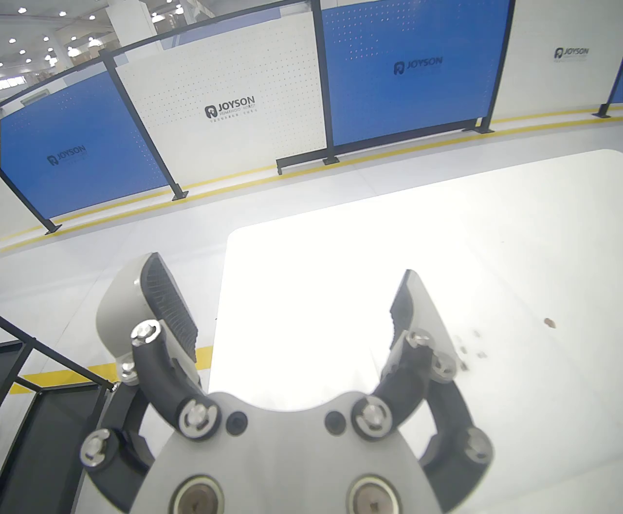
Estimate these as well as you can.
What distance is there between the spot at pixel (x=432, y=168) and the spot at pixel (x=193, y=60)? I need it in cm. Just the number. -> 190.4
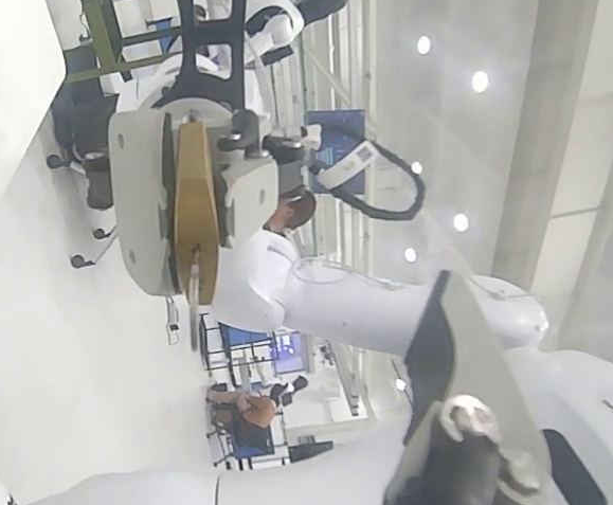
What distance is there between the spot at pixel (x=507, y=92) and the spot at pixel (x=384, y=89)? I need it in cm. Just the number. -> 131.6
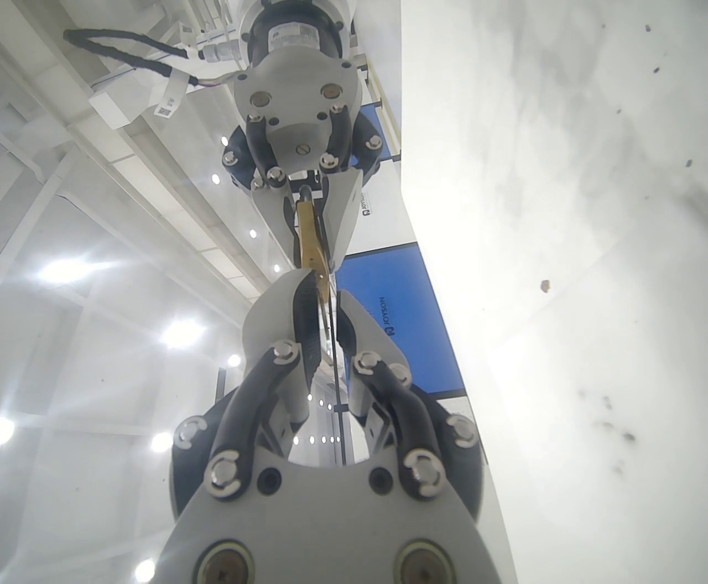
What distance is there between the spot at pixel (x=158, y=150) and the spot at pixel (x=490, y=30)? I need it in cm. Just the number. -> 492.1
